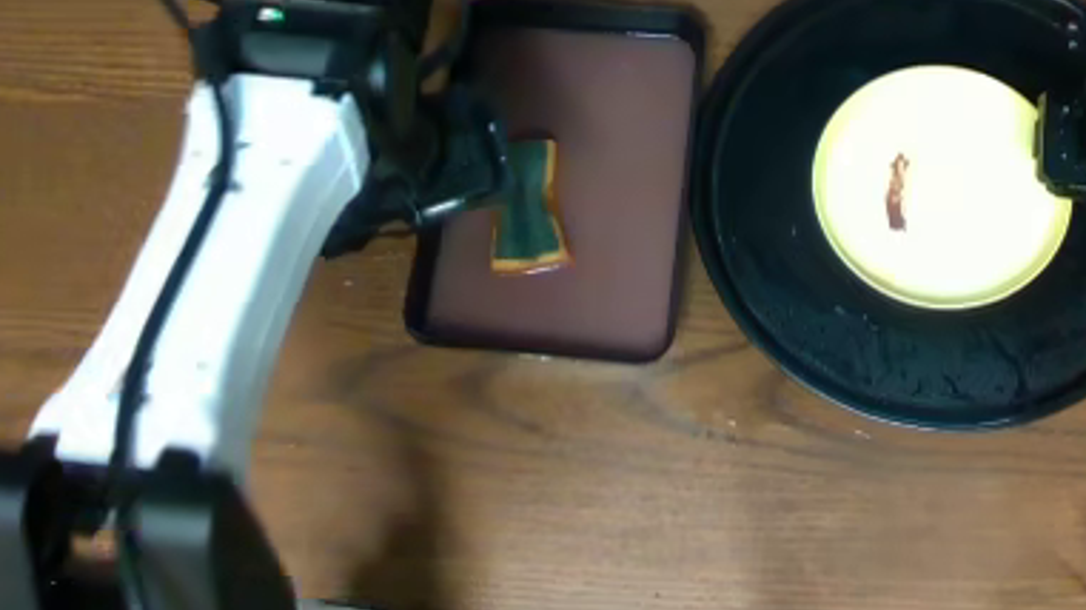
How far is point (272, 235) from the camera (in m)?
0.492
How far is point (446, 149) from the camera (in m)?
0.733
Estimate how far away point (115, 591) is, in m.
0.454
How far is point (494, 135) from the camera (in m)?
0.756
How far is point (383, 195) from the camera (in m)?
0.694
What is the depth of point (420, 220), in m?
0.735
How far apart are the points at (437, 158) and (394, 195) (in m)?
0.032
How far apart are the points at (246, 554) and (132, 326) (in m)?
0.091
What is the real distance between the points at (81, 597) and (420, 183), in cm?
29.8
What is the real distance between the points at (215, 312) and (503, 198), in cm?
29.1
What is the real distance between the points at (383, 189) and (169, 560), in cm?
29.7
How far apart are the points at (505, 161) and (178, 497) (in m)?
0.362
